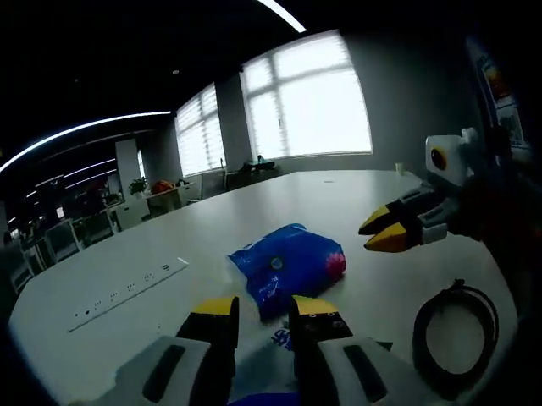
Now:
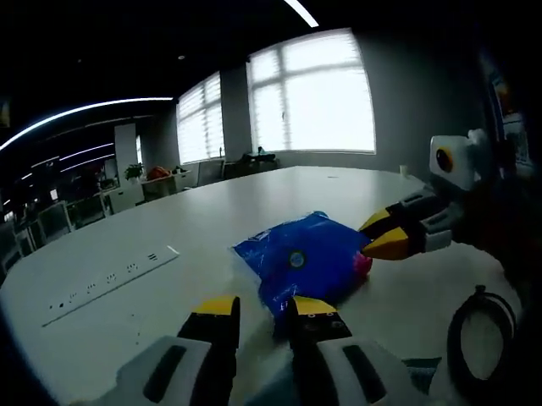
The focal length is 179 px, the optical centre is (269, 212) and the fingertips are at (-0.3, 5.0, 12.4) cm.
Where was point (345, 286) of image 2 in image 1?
[321, 282]
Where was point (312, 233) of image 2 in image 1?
[287, 242]
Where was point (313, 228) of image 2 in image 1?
[290, 238]
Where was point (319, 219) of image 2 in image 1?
[294, 230]
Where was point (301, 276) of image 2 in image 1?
[281, 276]
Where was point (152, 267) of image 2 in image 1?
[165, 276]
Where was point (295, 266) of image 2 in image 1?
[276, 269]
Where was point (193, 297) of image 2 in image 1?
[199, 300]
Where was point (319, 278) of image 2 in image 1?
[297, 278]
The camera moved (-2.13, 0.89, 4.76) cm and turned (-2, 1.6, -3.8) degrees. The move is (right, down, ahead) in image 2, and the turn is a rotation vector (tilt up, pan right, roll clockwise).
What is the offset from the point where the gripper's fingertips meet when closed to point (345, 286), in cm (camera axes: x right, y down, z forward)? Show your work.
Match in image 1: (321, 282)
Lens distortion: too large to triangulate
Depth by eye ≈ 15.7 cm
Right of the camera ≈ 7.6 cm
Down from the camera ≈ 7.4 cm
Offset = (right, down, depth) − fingertips = (7.6, 7.4, 15.7) − (-0.3, 5.0, 12.4) = (7.9, 2.4, 3.3) cm
Is that point where the fingertips would close? no
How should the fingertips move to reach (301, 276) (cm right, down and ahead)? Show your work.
Match in image 1: (281, 276)
Lens distortion: small
With the camera's turn undone = (281, 276) rotated by (2, -1.6, 3.8) degrees = (272, 269)
Shift in x = 272 − 301 = -29 px
Pixels from centre = 272 − 269 = 3 px
Depth = (focal length × move right − pixels from centre × move ahead) / shift = (179 × (-2.13) − 3 × 4.76) / (-29) = (-381.27 − 14.28) / (-29) = -395.55 / (-29) = 13.6 cm
Right of the camera ≈ 2.5 cm
Down from the camera ≈ 5.1 cm
Offset = (right, down, depth) − fingertips = (2.5, 5.1, 13.6) − (-0.3, 5.0, 12.4) = (2.8, 0.1, 1.2) cm
Is that point where the fingertips would close? maybe
